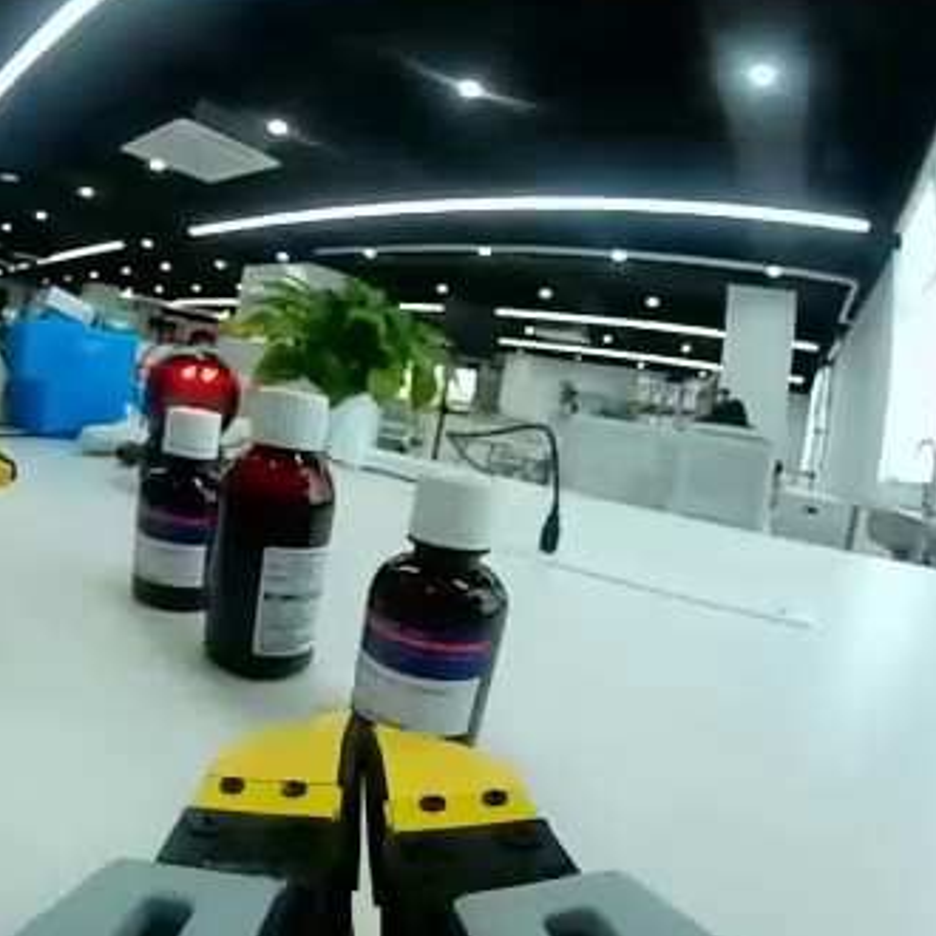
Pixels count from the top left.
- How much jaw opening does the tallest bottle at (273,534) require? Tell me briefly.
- 4.6 cm
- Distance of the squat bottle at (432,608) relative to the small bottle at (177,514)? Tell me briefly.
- 15.0 cm
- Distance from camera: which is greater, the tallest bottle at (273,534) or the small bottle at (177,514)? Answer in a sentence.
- The small bottle, it's more distant.
